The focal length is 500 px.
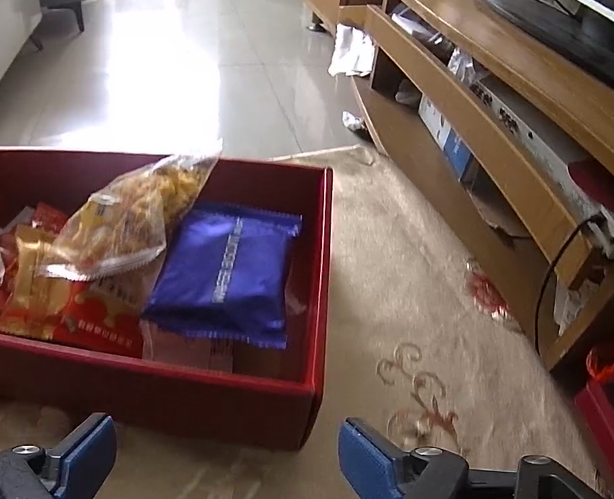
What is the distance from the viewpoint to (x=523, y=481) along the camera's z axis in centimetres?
7.8

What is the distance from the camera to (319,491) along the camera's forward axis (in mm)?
250

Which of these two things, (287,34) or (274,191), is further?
(287,34)

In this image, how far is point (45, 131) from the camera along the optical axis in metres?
0.976

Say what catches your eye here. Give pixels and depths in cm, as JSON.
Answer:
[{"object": "red open box", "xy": [110, 387], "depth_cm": 22.9}, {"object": "purple wafer packet", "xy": [229, 274], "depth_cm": 26.3}]

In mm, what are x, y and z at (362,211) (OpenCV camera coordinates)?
(47, -32, 420)

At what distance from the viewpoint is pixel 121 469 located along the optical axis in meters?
0.242

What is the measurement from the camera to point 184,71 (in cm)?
124.6

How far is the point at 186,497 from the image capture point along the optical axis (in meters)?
0.237

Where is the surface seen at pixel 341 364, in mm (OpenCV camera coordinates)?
(23, 72, 310)

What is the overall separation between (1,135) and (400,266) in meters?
0.981

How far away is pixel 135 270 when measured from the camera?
270 mm

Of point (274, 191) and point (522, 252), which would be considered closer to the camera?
point (274, 191)

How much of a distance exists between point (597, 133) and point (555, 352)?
0.241 metres

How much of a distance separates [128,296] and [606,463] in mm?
486

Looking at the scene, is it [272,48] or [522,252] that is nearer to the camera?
[522,252]

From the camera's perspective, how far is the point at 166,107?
1087 millimetres

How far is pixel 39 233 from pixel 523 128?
49.6 centimetres
